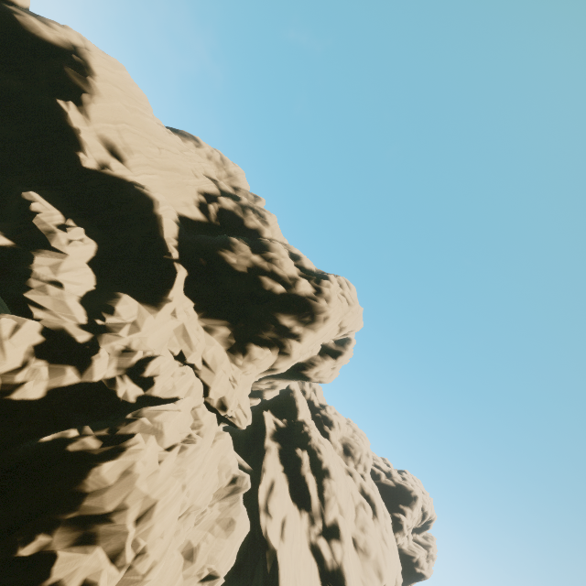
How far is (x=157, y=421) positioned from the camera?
1341cm

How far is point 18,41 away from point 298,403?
47.8 metres

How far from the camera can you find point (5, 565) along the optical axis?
11.2 metres

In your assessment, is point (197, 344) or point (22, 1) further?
point (22, 1)

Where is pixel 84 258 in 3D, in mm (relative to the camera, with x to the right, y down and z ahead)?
(-12253, -2020, 17234)

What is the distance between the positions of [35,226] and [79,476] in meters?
13.6

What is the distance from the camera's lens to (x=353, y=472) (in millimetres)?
42375

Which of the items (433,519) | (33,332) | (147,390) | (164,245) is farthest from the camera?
(433,519)

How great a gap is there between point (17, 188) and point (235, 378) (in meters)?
17.7

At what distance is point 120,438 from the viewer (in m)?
12.6

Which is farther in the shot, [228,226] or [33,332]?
[228,226]

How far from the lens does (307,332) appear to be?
25.1 meters

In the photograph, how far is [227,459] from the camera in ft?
58.9

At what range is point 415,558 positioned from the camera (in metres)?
55.5

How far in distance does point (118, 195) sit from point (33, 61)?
11.6m

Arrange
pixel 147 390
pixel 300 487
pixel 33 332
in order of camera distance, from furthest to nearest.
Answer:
pixel 300 487 > pixel 147 390 > pixel 33 332

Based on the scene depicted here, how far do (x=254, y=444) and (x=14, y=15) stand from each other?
44.8 metres

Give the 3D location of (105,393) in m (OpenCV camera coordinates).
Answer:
(-8.76, 4.69, 13.70)

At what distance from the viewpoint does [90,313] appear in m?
14.9

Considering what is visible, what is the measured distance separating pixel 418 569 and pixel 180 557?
60.8m

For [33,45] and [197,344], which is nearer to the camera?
[197,344]

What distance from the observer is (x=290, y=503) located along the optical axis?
99.4 ft

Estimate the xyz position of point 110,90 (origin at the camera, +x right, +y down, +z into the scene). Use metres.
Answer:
(-14.19, -15.76, 22.77)
